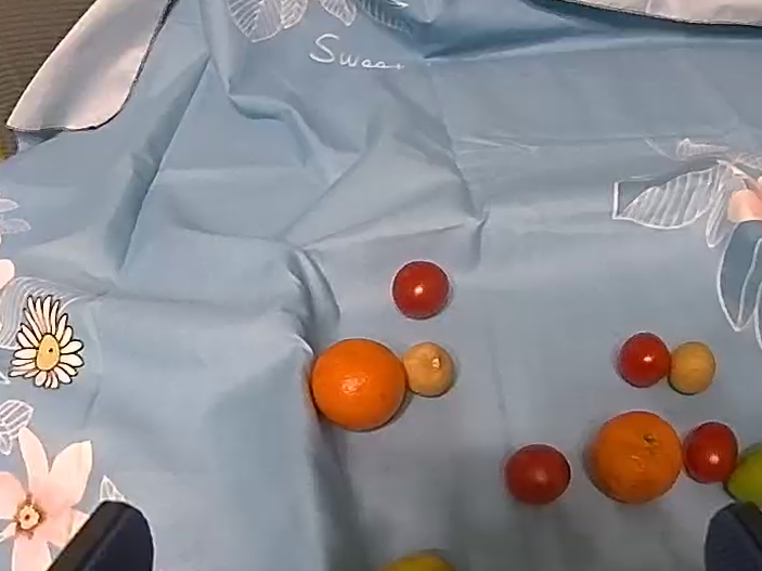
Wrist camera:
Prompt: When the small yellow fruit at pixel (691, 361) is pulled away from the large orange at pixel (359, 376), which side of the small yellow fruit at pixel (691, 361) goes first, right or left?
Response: right

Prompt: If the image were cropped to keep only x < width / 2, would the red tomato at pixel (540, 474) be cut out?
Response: yes

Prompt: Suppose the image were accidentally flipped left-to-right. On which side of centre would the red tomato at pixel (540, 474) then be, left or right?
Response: left

